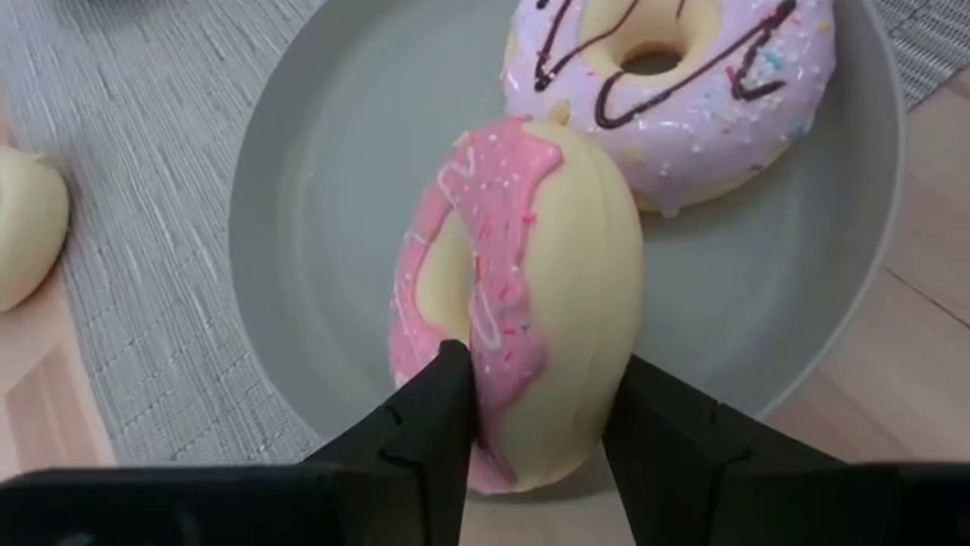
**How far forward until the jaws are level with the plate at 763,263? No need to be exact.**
1 inch

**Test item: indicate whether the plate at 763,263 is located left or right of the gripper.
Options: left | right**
right

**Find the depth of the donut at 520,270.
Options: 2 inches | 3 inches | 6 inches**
3 inches

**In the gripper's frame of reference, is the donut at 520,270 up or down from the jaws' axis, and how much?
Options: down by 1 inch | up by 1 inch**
up by 1 inch

